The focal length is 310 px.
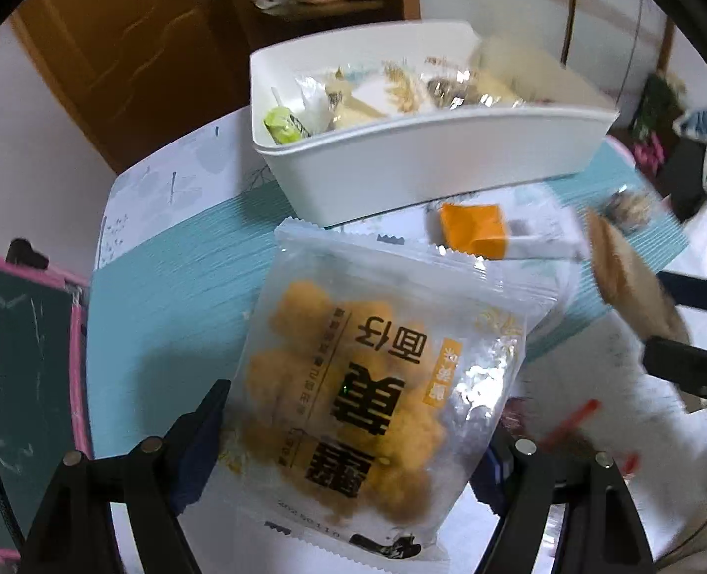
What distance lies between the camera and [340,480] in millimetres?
66

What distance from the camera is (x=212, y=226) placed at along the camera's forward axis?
9.44 inches

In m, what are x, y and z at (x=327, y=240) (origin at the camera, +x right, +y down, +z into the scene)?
(-0.008, -0.014, 0.090)

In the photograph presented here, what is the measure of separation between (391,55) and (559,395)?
38.1cm

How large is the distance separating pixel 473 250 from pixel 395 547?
166 millimetres

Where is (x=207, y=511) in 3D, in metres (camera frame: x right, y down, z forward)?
(-0.090, 0.140, 0.135)

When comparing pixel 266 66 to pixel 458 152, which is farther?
pixel 266 66

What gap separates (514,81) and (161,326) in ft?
1.492

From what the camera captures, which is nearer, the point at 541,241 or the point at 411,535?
the point at 411,535

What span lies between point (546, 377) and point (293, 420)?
0.158 meters

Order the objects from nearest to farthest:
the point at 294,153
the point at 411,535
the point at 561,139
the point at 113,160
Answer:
the point at 411,535 → the point at 294,153 → the point at 561,139 → the point at 113,160

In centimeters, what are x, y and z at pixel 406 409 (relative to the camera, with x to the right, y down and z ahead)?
(1.3, 2.9, 6.9)

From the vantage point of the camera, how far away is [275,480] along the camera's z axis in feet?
0.230

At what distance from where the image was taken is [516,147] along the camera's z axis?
0.171m

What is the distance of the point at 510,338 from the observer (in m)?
0.073

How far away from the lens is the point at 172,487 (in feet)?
0.171

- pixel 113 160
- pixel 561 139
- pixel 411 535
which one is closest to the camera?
pixel 411 535

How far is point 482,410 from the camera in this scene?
0.067m

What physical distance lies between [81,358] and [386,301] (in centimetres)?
58.1

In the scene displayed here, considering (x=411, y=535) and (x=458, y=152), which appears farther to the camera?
(x=458, y=152)

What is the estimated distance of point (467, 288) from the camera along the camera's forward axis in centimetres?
7.8

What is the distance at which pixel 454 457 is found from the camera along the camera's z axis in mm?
64

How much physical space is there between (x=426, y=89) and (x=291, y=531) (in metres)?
0.302
